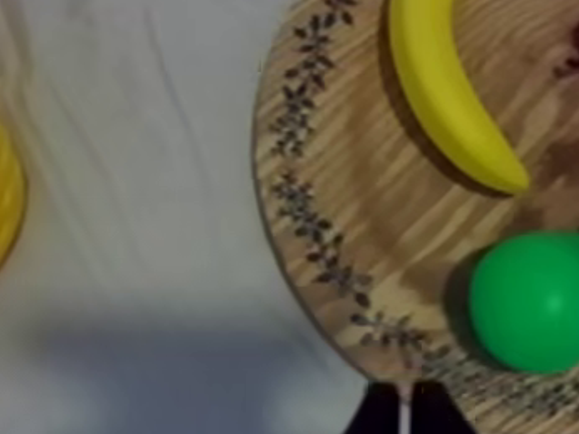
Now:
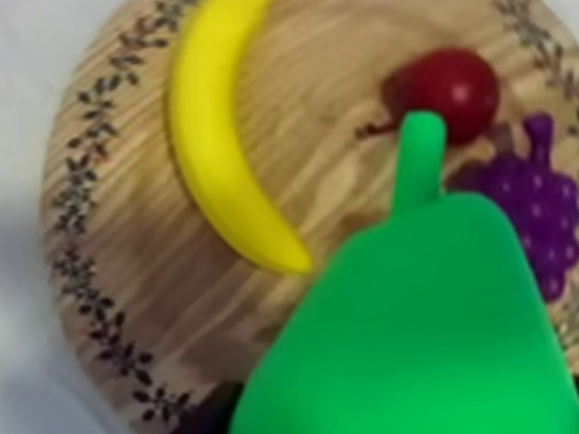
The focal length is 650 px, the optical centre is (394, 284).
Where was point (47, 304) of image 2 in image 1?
[259, 228]
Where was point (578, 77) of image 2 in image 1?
out of view
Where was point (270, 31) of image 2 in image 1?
out of view
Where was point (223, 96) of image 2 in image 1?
[442, 27]
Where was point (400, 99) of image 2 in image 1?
out of view
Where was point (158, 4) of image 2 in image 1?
out of view
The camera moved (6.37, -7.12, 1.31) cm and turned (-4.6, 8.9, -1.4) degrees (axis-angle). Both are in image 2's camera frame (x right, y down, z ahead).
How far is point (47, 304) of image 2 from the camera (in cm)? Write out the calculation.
Same point in image 1: (259, 228)
Lens distortion: too large to triangulate
Depth ≈ 32.1 cm
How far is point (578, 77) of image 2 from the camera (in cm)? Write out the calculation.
Same point in image 1: out of view, so can't triangulate
Depth ≈ 37.8 cm
